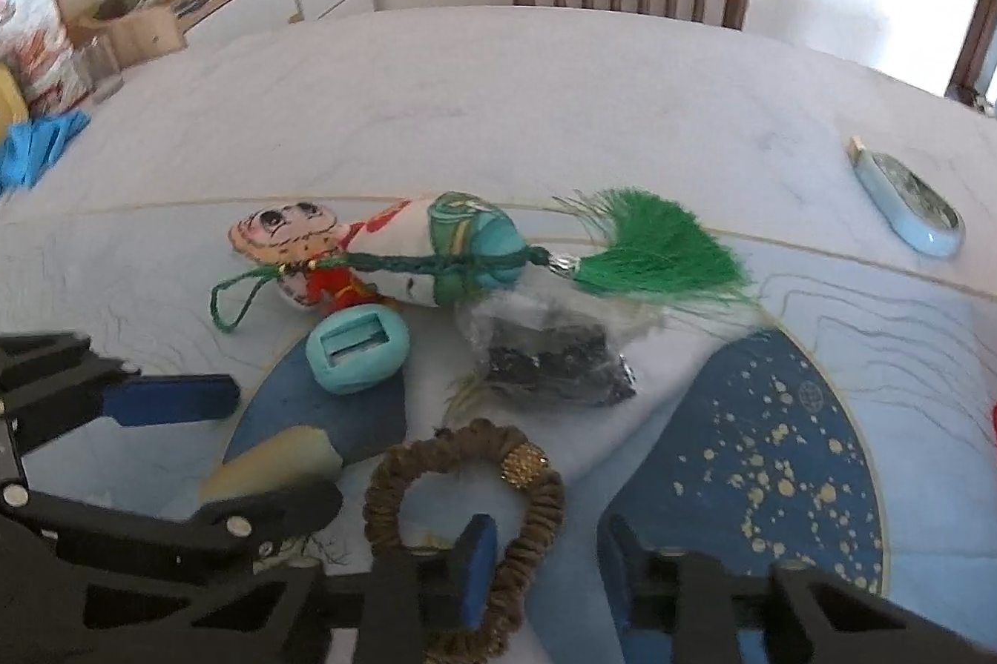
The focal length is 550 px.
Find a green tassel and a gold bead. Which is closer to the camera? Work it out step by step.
Green tassel: at (658, 253), depth ≈ 23.6 cm
Gold bead: at (526, 460), depth ≈ 17.4 cm
Depths: 17.4 < 23.6
Closer: gold bead
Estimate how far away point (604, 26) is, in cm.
38.3
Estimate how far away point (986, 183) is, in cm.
28.9
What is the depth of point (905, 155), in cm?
29.6
